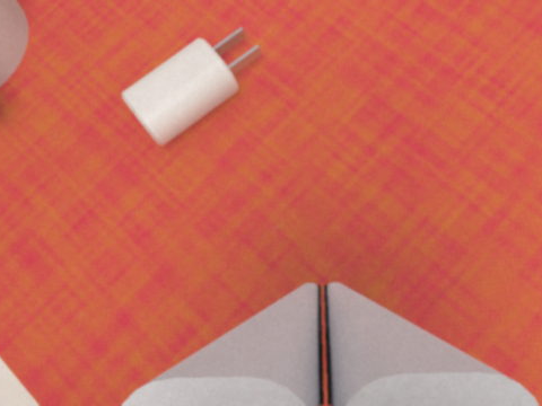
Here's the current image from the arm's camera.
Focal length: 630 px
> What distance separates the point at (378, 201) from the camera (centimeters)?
Approx. 27 centimeters
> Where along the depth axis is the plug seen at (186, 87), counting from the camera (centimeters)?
Approx. 28 centimeters
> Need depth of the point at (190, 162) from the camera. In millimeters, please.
Approx. 289 millimeters
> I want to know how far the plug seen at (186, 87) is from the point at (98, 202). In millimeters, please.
Approx. 67 millimeters
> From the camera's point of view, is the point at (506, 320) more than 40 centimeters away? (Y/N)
N
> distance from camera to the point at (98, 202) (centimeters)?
Approx. 29 centimeters
